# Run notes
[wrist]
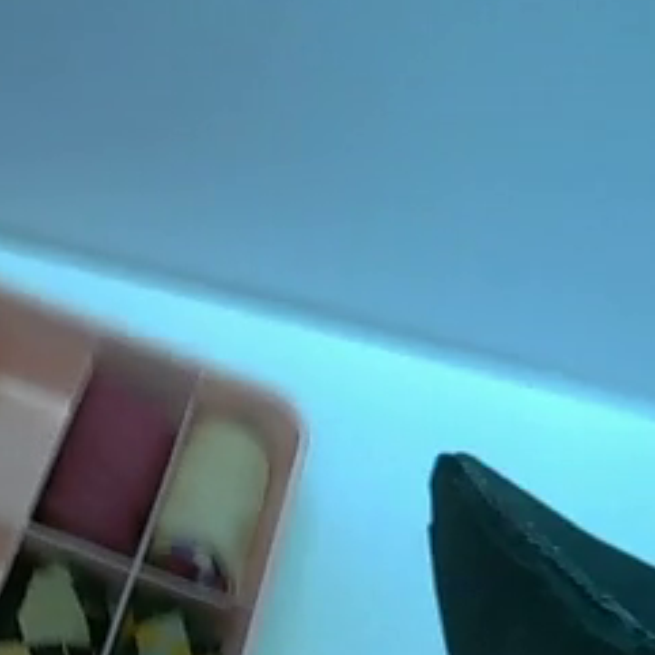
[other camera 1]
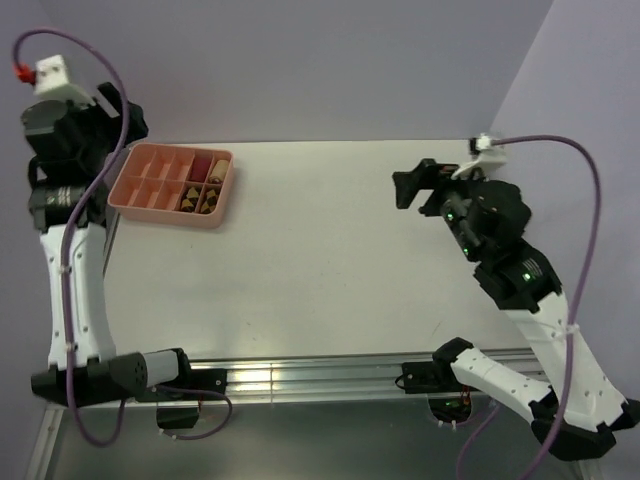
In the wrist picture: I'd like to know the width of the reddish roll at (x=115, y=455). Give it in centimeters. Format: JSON {"estimate_cm": 5.7}
